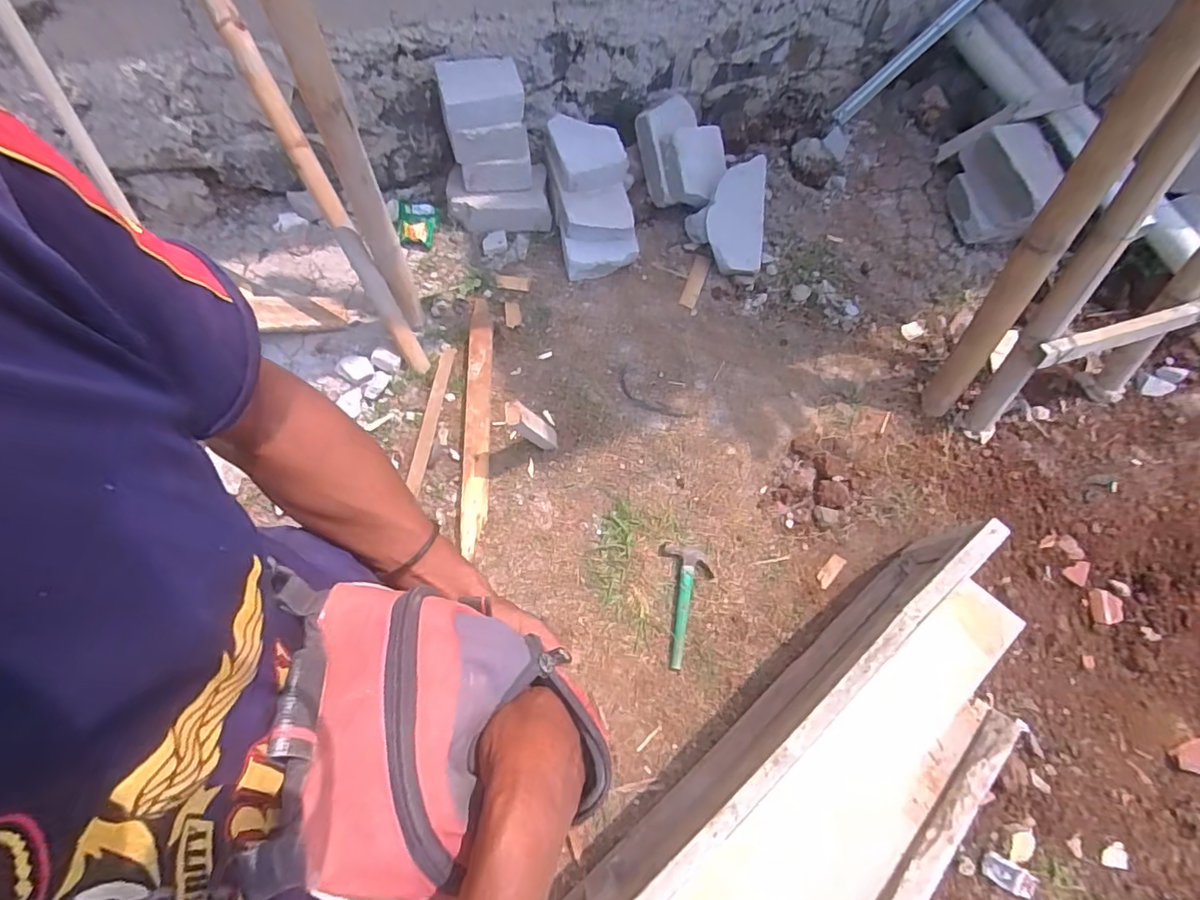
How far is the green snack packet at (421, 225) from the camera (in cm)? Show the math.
Edge pixels: (423, 202), (423, 250)
Actual size ≈ 15.0 cm
Apparent size = 250 − 202 = 48 px
Focal length ≈ 550 px
Depth = focal length × actual size ÷ apparent size = 550 × 15.0 ÷ 48 = 171.9 cm
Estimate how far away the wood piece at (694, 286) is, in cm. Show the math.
Edge pixels: (704, 256), (685, 308)
Actual size ≈ 18.0 cm
Apparent size = √((704 − 685)² + (308 − 256)²) = 55 px
Depth = focal length × actual size ÷ apparent size = 550 × 18.0 ÷ 55 = 180.0 cm
